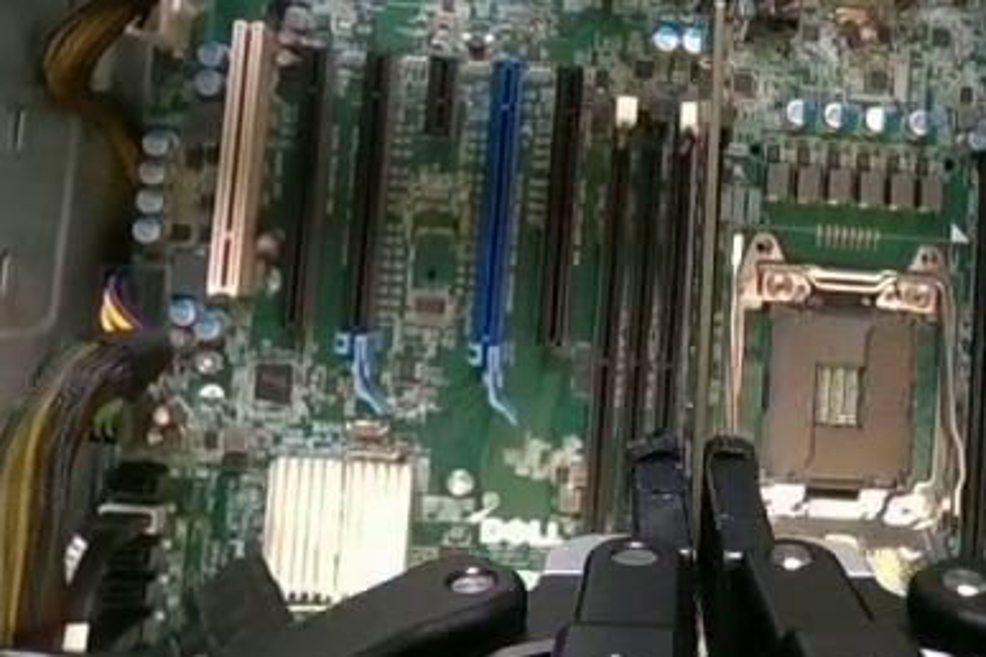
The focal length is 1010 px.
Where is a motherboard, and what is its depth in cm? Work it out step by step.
Location: (500, 210)
Edges: (119, 270), (980, 237)
Size in the image = sqrt((980 - 119)^2 + (270 - 237)^2) = 862 px
Actual size ≈ 27.4 cm
Distance = focal length * actual size / size in the image = 1010 * 27.4 / 862 = 32.1 cm
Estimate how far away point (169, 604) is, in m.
0.313
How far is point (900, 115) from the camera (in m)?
0.337
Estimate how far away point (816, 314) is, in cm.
33.0
